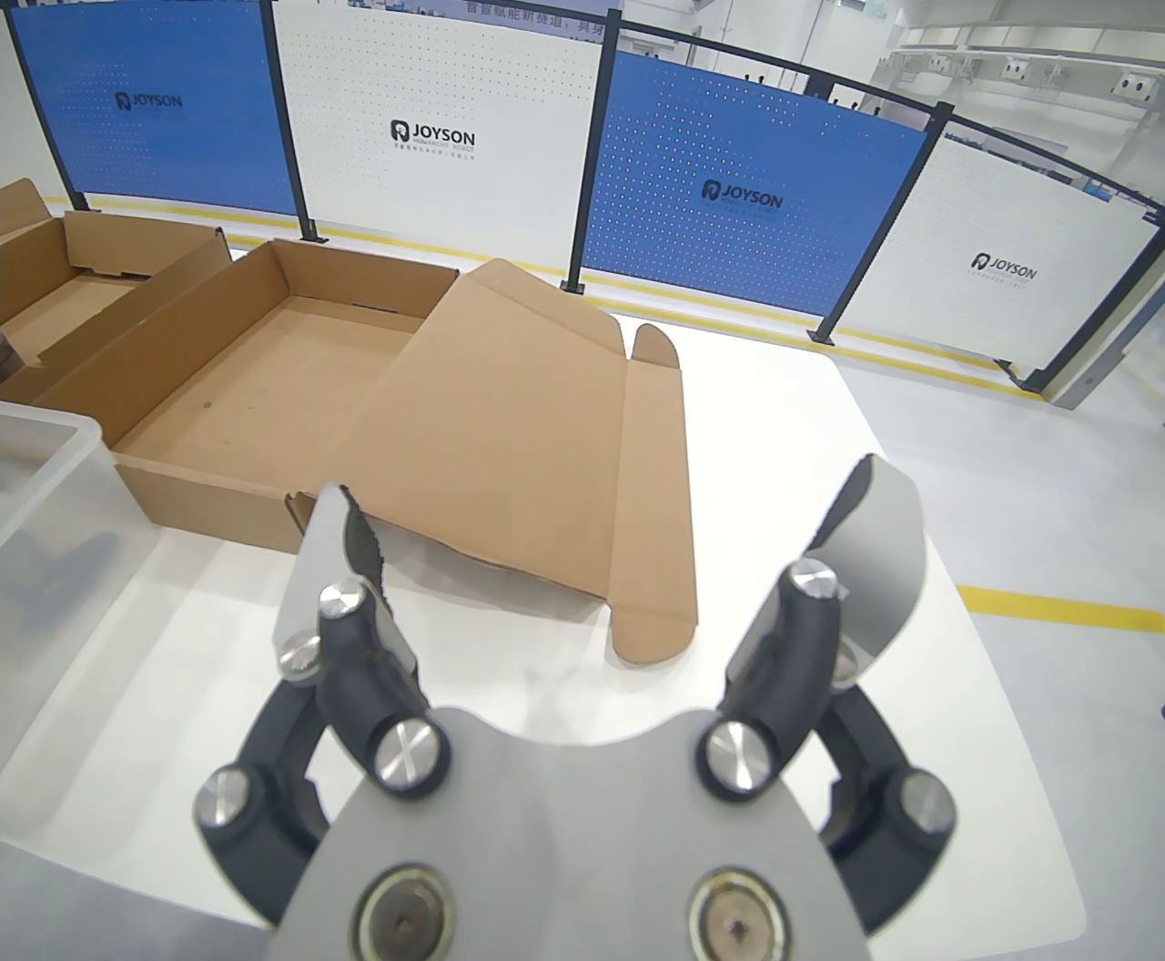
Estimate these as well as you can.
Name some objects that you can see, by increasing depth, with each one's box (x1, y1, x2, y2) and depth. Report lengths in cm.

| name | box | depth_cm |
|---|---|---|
| open brown cardboard box | [37, 240, 696, 662] | 35.3 |
| white partition panel | [275, 3, 601, 269] | 200.4 |
| blue partition panel | [582, 53, 924, 315] | 205.2 |
| white partition panel | [840, 138, 1155, 368] | 211.7 |

